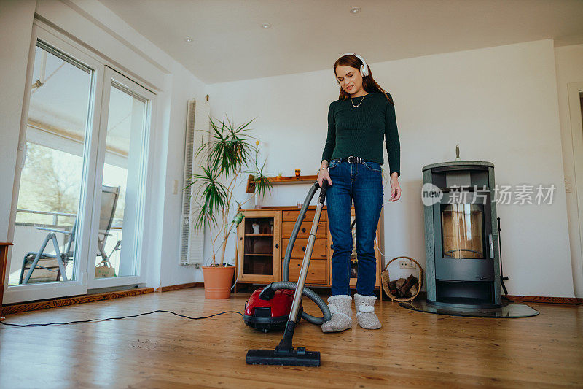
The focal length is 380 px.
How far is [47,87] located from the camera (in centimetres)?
272

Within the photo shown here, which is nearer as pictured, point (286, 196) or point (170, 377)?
point (170, 377)

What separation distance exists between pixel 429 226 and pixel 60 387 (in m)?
2.70

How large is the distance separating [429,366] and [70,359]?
1.24 meters

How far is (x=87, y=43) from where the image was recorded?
297 cm

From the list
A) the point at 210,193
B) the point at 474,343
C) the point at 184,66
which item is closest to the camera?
the point at 474,343

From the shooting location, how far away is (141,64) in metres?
3.59

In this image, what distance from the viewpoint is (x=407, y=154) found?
3711 mm

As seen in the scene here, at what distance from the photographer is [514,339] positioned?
1746 mm

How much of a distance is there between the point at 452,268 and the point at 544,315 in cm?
65

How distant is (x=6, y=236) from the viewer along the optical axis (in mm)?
2279

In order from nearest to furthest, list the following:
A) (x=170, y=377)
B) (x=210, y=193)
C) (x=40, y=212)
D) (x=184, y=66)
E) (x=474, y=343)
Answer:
(x=170, y=377) → (x=474, y=343) → (x=40, y=212) → (x=210, y=193) → (x=184, y=66)

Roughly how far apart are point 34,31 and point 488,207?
139 inches

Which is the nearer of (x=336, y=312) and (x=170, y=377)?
(x=170, y=377)

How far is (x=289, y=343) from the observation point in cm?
135

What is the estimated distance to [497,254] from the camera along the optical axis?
9.61 ft

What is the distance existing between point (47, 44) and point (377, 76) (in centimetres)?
291

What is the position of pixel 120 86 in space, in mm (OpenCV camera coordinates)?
(-1552, -979, 3441)

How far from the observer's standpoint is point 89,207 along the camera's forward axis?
2.97 metres

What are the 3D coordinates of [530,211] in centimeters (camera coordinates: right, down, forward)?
(213, 15, 337)

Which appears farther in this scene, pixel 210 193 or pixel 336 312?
pixel 210 193

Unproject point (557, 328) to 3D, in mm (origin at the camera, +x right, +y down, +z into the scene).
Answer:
(1424, 719, 2031)

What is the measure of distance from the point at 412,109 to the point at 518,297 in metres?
1.96
